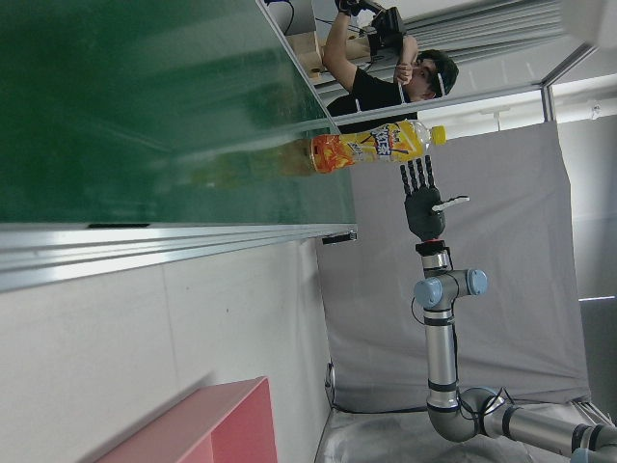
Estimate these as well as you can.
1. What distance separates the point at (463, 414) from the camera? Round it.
Looks like 122 centimeters.
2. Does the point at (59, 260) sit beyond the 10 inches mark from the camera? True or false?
False.
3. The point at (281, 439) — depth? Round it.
It's about 102 centimeters away.
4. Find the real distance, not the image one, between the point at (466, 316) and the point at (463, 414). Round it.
Approximately 51 centimeters.
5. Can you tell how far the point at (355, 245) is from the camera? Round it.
Looks like 173 centimeters.
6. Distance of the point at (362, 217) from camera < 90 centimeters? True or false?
False.
